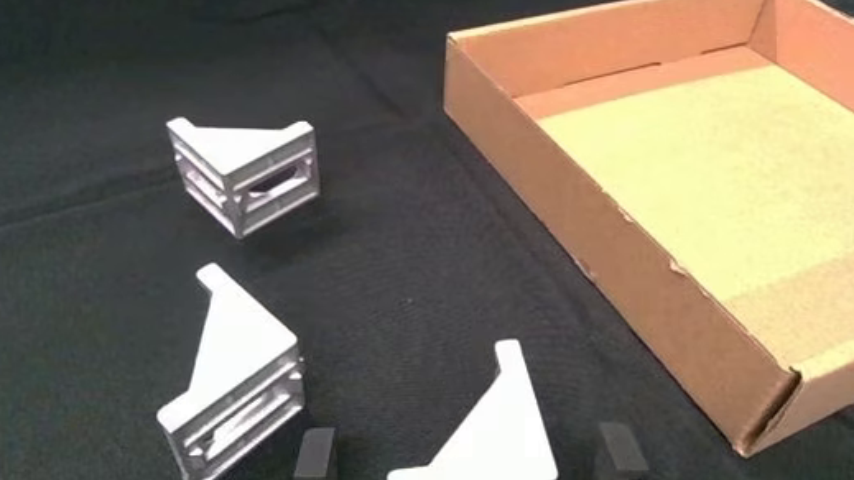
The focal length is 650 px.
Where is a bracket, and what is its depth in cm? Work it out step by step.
Location: (245, 385)
Opposite edges: (158, 416), (275, 318)
Apparent size = sqrt((275 - 158)^2 + (416 - 318)^2) = 153 px
True size: about 3.7 cm
Depth = focal length * true size / apparent size = 650 * 3.7 / 153 = 15.7 cm
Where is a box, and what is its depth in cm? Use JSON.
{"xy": [728, 147], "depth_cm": 30.7}
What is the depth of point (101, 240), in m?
0.243
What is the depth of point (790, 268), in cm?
24.8
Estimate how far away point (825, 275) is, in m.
0.246
